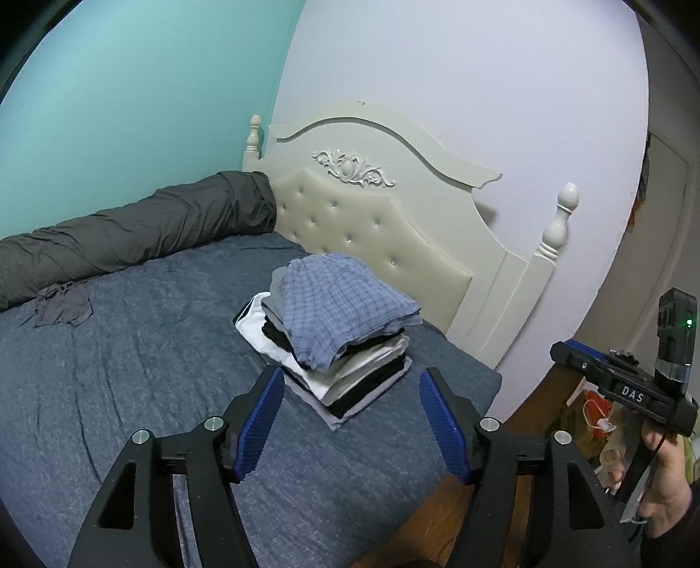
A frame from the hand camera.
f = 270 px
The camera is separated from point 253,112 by 110.1 cm.
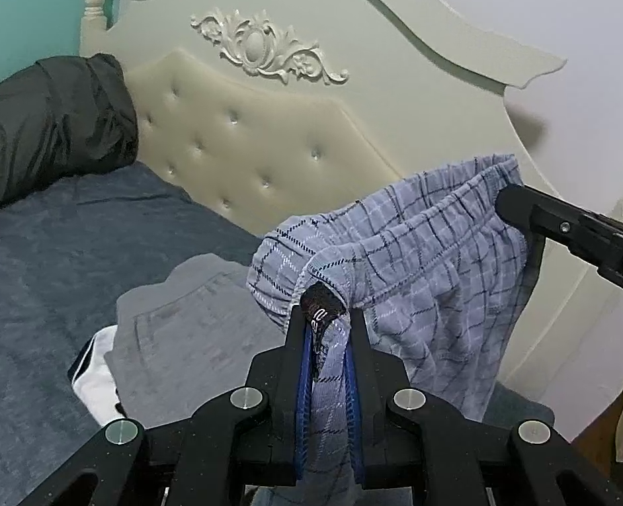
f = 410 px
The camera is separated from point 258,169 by 76.0 cm.
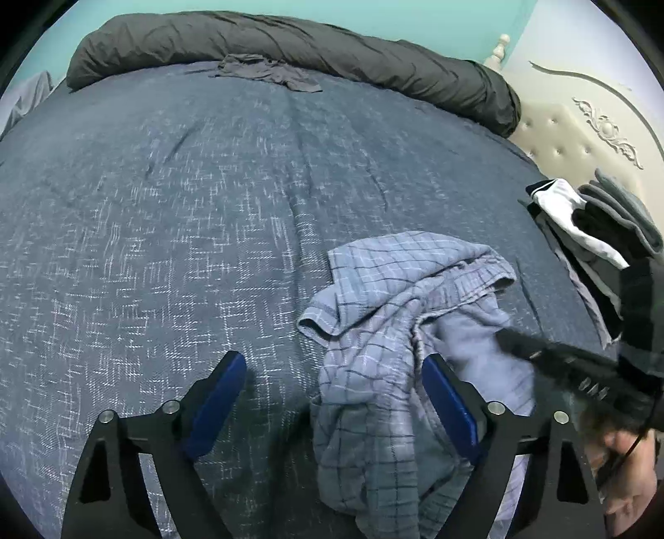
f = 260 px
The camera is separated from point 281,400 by 13.2 cm.
